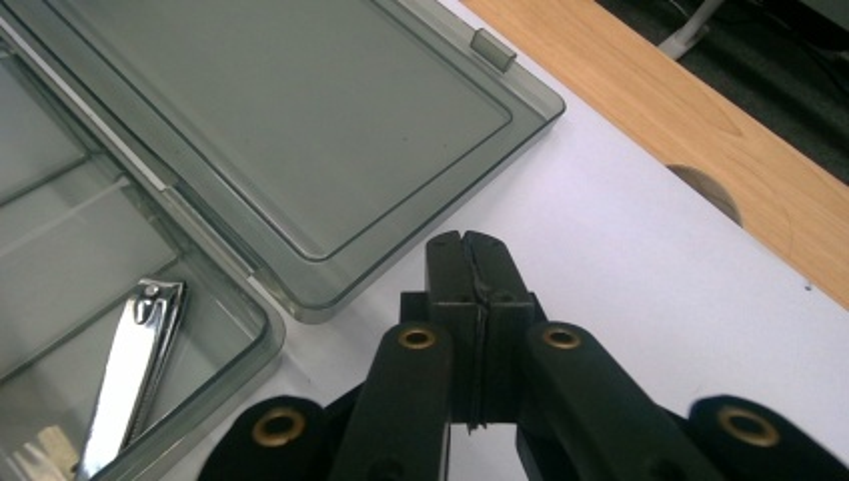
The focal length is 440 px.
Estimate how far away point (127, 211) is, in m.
0.136
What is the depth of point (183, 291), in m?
0.125
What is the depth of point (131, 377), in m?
0.113
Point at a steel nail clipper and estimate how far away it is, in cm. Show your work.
Pixel: (131, 365)
Edges: (105, 372), (153, 388)
Apparent size = √((153 − 105)² + (388 − 372)²) = 51 px
Actual size ≈ 1.2 cm
Depth = focal length × actual size ÷ apparent size = 440 × 1.2 ÷ 51 = 10.4 cm
